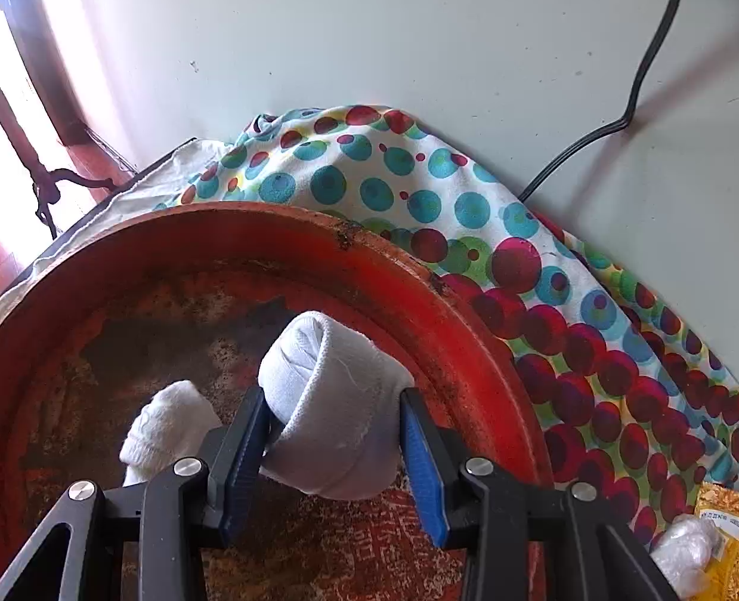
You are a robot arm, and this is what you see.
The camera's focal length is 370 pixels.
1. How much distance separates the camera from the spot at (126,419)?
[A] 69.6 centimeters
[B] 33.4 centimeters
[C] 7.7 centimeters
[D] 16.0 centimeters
[D] 16.0 centimeters
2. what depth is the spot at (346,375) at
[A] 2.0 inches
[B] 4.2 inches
[B] 4.2 inches
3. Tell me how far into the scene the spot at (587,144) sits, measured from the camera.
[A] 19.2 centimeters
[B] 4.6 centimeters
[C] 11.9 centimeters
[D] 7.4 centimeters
[A] 19.2 centimeters
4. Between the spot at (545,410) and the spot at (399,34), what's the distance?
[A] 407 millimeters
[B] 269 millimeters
[B] 269 millimeters
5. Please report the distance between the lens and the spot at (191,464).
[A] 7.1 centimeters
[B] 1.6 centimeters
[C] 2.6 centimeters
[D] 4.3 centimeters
[A] 7.1 centimeters
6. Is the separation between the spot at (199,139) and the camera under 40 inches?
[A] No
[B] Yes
[B] Yes
